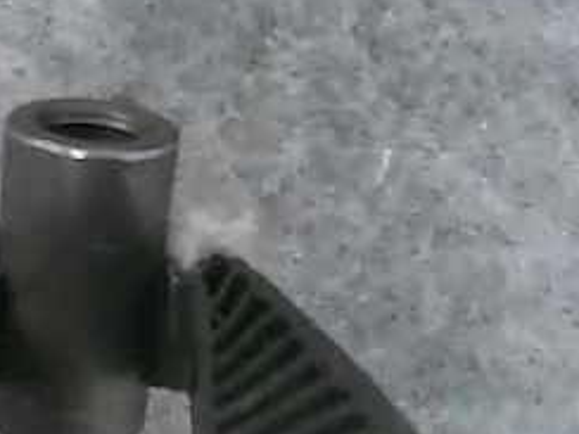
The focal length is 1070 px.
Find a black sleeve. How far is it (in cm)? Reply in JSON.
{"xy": [84, 212], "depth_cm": 11.5}
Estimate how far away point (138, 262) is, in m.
0.119
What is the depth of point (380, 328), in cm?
14.9
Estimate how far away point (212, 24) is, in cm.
14.6
